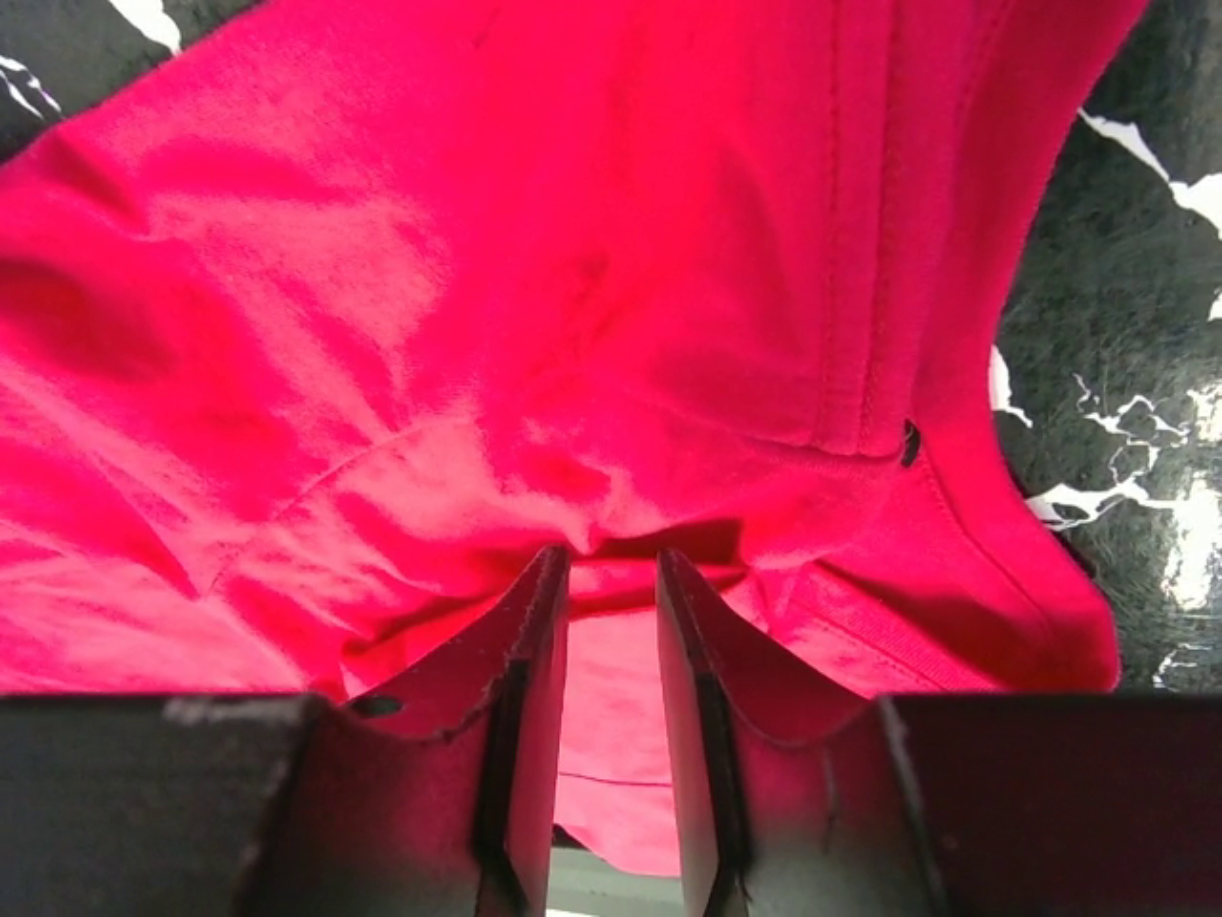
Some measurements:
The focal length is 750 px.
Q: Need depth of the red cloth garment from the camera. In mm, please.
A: 151 mm or so.
